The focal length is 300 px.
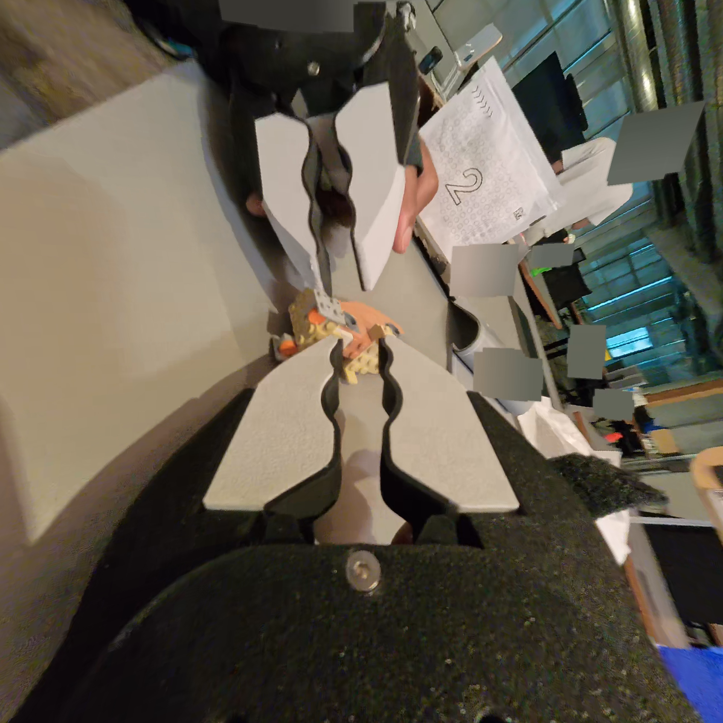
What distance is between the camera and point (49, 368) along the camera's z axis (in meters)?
0.093

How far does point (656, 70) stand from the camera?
13.881 feet

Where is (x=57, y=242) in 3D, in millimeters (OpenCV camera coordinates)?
(-106, -42, 106)

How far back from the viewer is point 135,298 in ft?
0.386

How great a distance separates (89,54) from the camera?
1.078 metres

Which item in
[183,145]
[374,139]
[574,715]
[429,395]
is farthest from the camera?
[183,145]

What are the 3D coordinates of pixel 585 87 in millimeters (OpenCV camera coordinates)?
(3664, -4482, 4956)

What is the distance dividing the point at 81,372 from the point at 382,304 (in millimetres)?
197

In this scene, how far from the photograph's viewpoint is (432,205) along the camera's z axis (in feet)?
1.228

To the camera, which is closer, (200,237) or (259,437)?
(259,437)

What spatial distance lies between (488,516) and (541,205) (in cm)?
40.6

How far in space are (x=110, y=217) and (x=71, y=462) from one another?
0.095 m

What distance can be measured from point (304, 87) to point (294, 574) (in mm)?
195

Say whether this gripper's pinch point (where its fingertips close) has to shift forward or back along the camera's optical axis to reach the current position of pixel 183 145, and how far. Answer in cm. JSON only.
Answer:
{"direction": "forward", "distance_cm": 1.8}

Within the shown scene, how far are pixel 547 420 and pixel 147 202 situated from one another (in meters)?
0.468

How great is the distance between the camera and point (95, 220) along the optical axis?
4.62 inches

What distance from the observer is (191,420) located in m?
0.116

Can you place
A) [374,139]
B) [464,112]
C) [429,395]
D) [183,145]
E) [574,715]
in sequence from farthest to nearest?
[464,112]
[183,145]
[374,139]
[429,395]
[574,715]

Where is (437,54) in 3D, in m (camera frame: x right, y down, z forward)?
(0.382, -1.535, 1.518)

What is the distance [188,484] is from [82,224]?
0.113 meters

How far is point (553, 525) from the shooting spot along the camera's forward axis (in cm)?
6.0

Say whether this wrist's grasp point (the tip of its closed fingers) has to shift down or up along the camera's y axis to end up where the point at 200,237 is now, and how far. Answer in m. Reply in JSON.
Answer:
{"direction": "up", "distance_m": 0.051}

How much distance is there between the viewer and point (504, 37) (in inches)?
189.83

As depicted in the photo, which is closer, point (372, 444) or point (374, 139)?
point (374, 139)

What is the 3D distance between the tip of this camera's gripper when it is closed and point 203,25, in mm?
210

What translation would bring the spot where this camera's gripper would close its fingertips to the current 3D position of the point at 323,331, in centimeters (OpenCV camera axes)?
(-1.8, -0.4, -0.1)

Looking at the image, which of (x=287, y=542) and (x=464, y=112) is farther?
(x=464, y=112)
